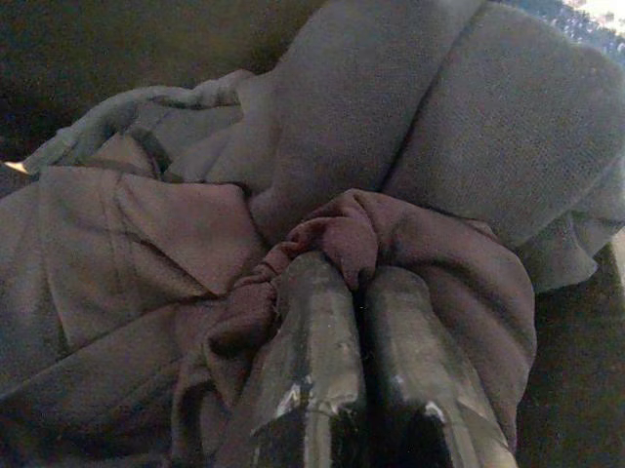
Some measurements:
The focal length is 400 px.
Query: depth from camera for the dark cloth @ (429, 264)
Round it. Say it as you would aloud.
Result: Ten centimetres.
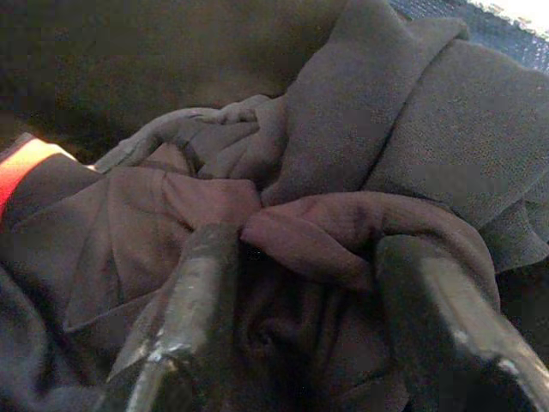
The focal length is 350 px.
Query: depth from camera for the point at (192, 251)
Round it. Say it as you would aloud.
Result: Eight centimetres.
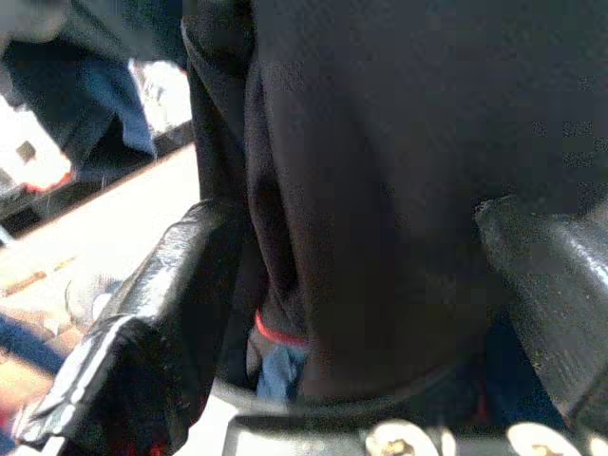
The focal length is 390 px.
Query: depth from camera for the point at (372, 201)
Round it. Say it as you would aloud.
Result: Ten centimetres.
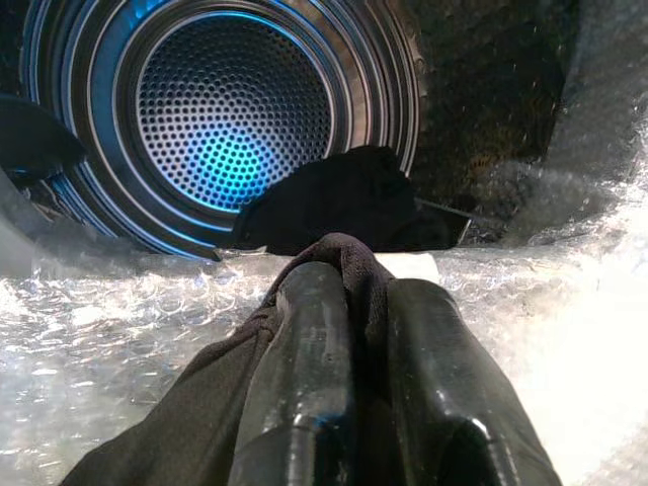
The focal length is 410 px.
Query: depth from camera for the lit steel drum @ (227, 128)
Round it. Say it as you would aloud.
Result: Sixty-nine centimetres.
